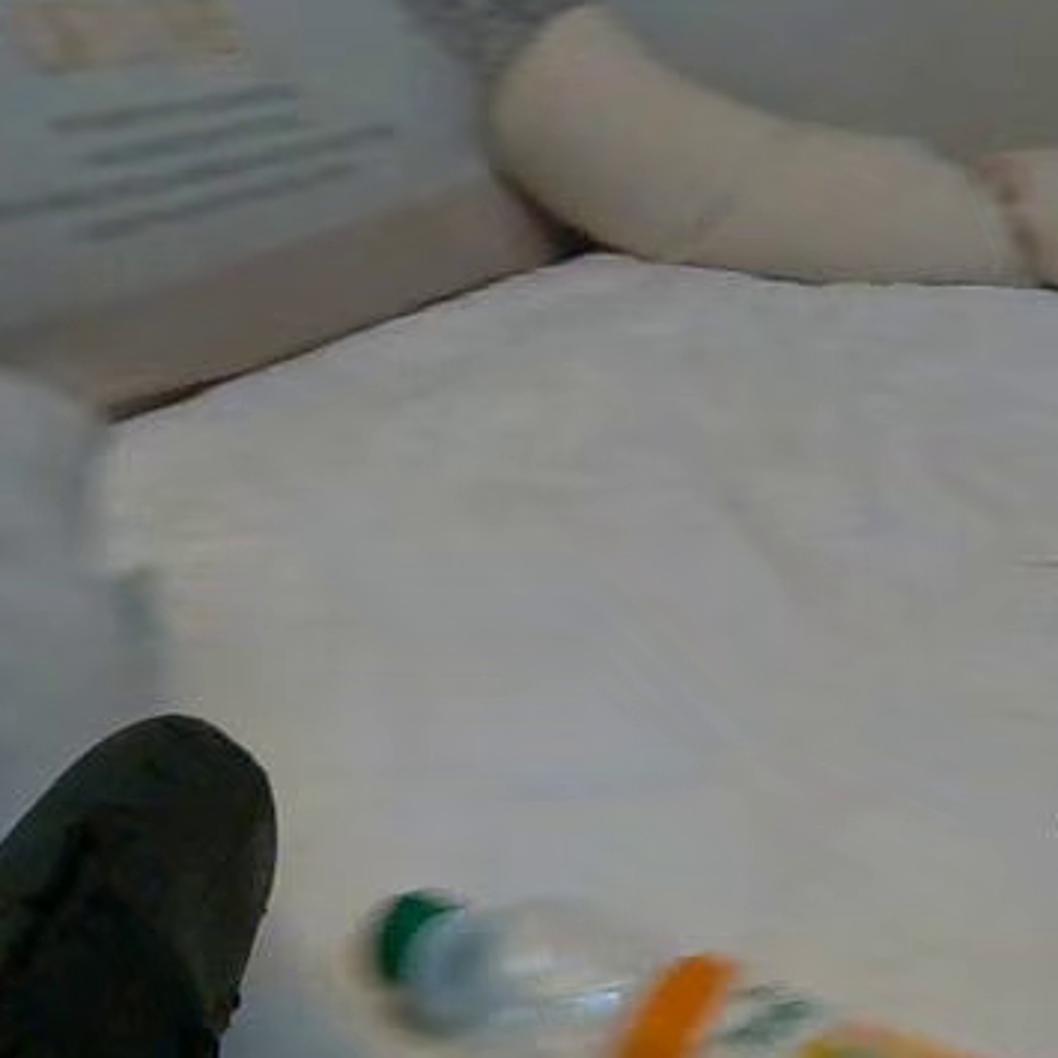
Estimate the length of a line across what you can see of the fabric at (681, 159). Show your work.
True size: about 45.3 cm
Edges: (499, 81), (967, 282)
Size in pixels = sqrt((967 - 499)^2 + (282 - 81)^2) = 509 px
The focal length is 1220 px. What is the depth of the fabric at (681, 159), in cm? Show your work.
Distance from the camera = focal length * true size / size in pixels = 1220 * 45.3 / 509 = 108.6 cm
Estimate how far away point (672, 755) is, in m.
0.437
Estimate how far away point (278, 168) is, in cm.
84.5
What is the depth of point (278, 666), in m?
0.502
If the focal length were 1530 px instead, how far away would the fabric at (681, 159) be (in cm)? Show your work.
Distance from the camera = focal length * true size / size in pixels = 1530 * 45.3 / 509 = 136.2 cm
